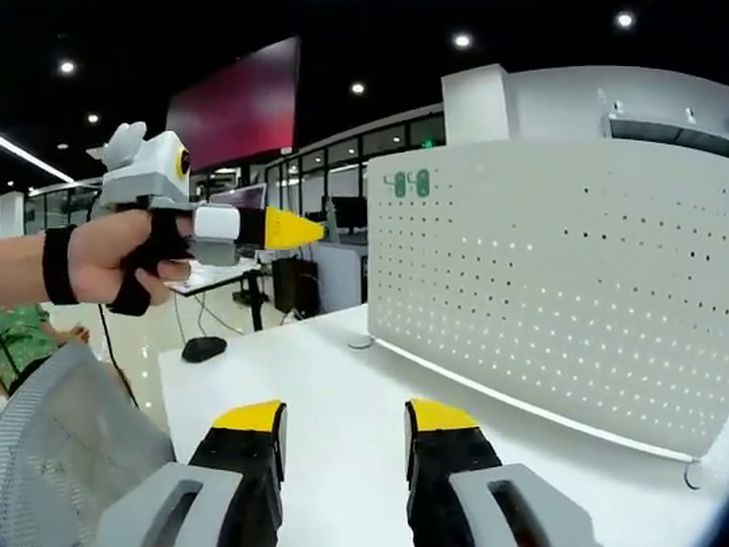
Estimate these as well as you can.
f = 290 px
camera-to-point at (385, 133) distance (cm): 418.8
more distant of the point at (381, 126) / the point at (546, 458): point at (381, 126)
distance from camera to the point at (542, 281) (cm): 31.4
depth at the point at (172, 96) (cm): 72.9
